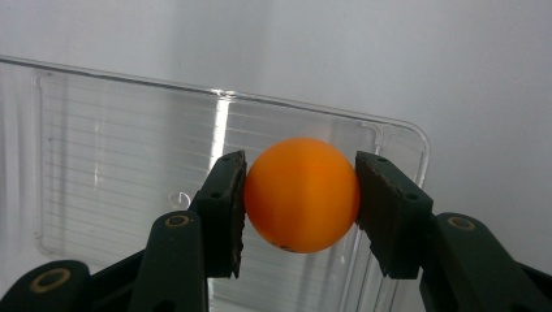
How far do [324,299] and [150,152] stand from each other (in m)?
0.165

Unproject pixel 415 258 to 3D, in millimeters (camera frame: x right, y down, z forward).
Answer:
(34, 25, 69)

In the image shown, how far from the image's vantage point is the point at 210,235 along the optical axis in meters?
0.066

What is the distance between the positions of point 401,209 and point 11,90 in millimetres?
291

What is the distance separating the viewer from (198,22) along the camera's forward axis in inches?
7.24

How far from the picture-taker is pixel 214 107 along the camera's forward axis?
19.1cm

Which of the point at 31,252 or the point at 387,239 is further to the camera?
the point at 31,252

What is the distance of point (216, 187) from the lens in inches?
2.81

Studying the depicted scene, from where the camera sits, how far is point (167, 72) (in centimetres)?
19.4

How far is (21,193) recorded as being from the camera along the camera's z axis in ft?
0.775

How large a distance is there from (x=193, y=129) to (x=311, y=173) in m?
0.138

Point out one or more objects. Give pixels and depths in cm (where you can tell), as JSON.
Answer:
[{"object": "orange ball", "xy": [302, 195], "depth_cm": 7.7}, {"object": "clear plastic tray", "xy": [130, 189]}]

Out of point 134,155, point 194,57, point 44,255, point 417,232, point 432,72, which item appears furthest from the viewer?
point 44,255

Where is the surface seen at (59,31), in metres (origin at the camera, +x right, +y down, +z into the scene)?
(-0.158, -0.091, 0.204)

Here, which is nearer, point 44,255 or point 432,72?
point 432,72

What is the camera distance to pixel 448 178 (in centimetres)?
17.2

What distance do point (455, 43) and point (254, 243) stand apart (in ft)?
0.586

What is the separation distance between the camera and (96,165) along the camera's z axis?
217 millimetres
